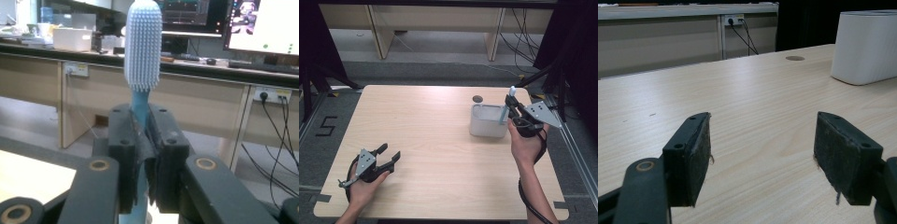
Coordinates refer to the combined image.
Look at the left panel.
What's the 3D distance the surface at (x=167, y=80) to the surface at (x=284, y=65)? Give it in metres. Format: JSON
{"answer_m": 0.759}
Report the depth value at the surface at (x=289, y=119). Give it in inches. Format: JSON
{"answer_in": 57.3}
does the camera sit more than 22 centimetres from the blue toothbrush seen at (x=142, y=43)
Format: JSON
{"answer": false}
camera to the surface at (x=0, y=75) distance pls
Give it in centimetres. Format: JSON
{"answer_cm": 172.2}
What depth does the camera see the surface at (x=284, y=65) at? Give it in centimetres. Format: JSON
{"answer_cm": 168.3}
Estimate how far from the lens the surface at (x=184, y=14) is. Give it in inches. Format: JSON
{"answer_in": 70.0}
